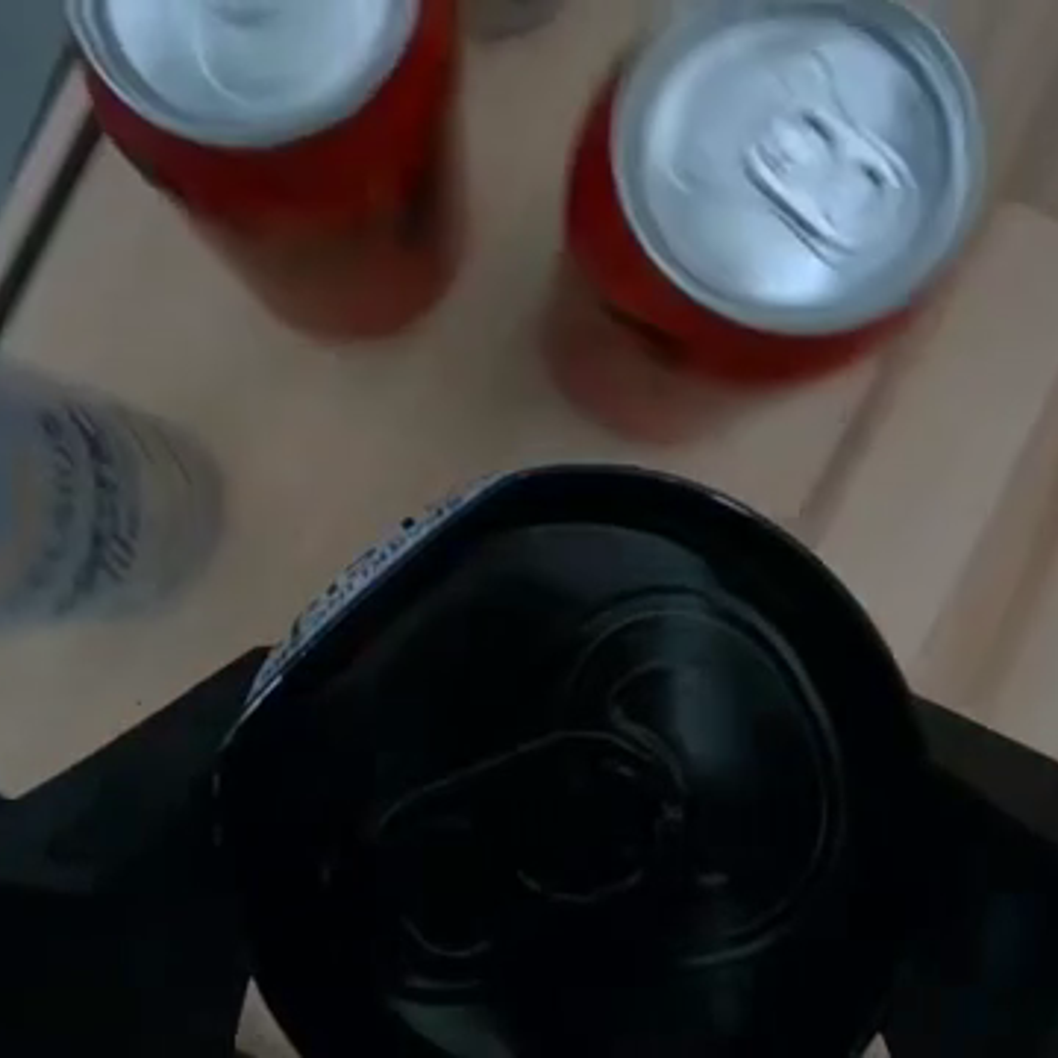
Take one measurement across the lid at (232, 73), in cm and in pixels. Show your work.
Real size: about 4.4 cm
Edge pixels: (98, 73), (389, 73)
Apparent size = 389 - 98 = 291 px
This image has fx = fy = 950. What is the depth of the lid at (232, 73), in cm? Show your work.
Distance from the camera = focal length * real size / apparent size = 950 * 4.4 / 291 = 14.4 cm
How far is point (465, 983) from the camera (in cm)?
7.9
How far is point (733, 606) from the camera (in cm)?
7.9
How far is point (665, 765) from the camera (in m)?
0.079
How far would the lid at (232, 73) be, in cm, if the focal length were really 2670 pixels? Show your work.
Distance from the camera = focal length * real size / apparent size = 2670 * 4.4 / 291 = 40.4 cm
